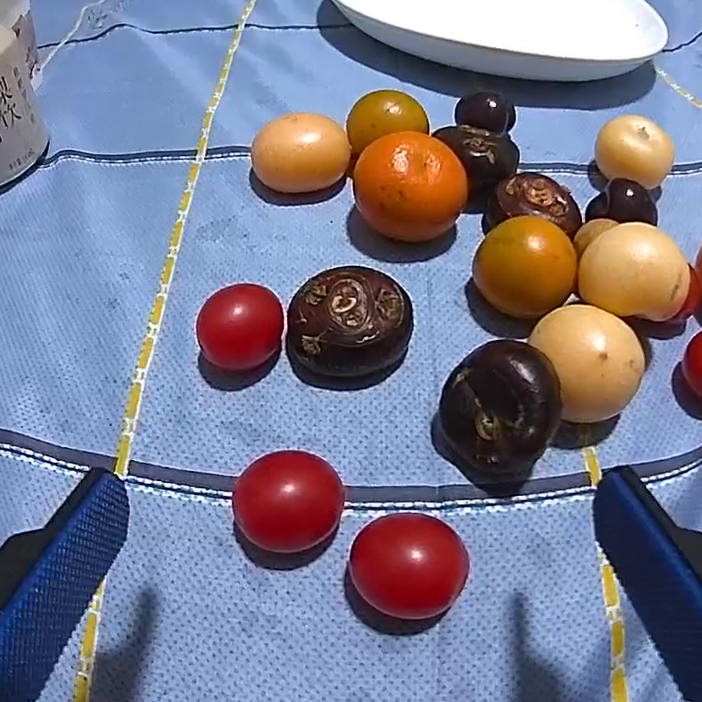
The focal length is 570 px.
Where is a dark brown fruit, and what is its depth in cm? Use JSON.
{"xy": [498, 401], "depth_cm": 16.0}
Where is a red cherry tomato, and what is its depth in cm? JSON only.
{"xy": [405, 563], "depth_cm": 13.4}
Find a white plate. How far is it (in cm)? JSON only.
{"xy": [498, 9], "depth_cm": 39.4}
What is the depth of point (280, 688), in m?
0.134
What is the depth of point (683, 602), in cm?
6.8
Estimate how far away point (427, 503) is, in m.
0.170
